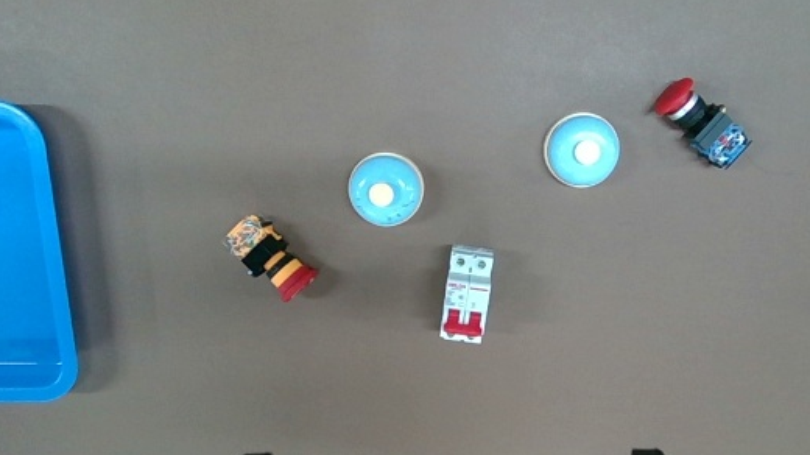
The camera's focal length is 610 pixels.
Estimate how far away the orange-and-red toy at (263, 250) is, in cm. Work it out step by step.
True size: about 7.7 cm
Edge pixels: (237, 223), (300, 290)
Size in pixels = sqrt((300 - 237)^2 + (290 - 223)^2) = 92 px
Depth = focal length * true size / size in pixels = 610 * 7.7 / 92 = 51.1 cm
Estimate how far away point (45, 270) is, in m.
0.538
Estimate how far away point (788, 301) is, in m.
0.555
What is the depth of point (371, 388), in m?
0.568
